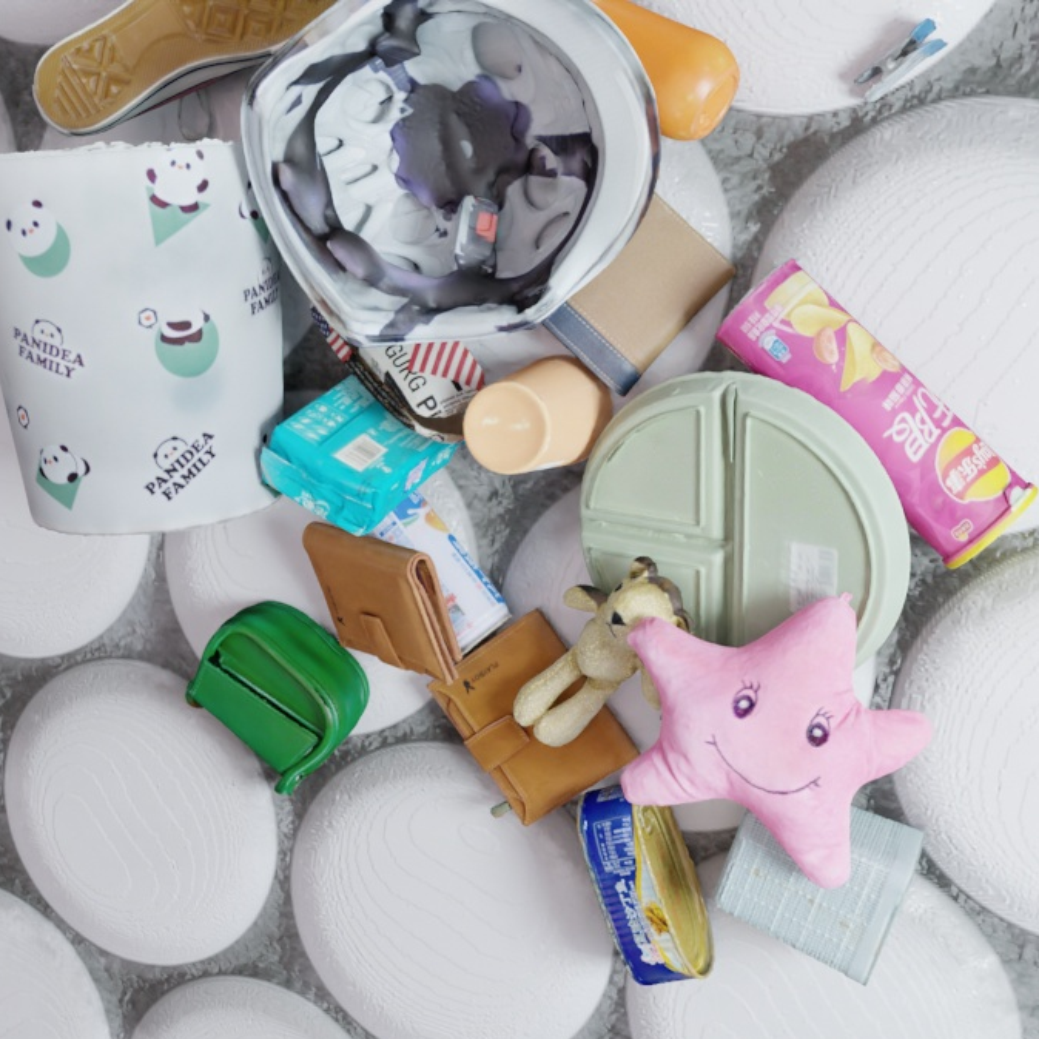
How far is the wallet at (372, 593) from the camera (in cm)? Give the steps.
Endpoints: (307, 525), (453, 683)
Actual span ≈ 15.6 cm
Span in pixels = sqrt((453 - 307)^2 + (683 - 525)^2) = 215 px
Focal length ≈ 1410 px
Distance = focal length * actual span / span in pixels = 1410 * 15.6 / 215 = 102.3 cm
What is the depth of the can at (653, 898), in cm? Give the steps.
Endpoints: (611, 785), (681, 981)
Actual span ≈ 14.7 cm
Span in pixels = sqrt((681 - 611)^2 + (981 - 785)^2) = 208 px
Distance = focal length * actual span / span in pixels = 1410 * 14.7 / 208 = 99.6 cm
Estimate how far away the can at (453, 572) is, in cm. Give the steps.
Endpoints: (398, 505), (496, 631)
Actual span ≈ 11.7 cm
Span in pixels = sqrt((496 - 398)^2 + (631 - 505)^2) = 160 px
Distance = focal length * actual span / span in pixels = 1410 * 11.7 / 160 = 103.1 cm
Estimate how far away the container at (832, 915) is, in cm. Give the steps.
Endpoints: (735, 835), (900, 907)
Actual span ≈ 12.1 cm
Span in pixels = sqrt((900 - 735)^2 + (907 - 835)^2) = 180 px
Distance = focal length * actual span / span in pixels = 1410 * 12.1 / 180 = 94.8 cm
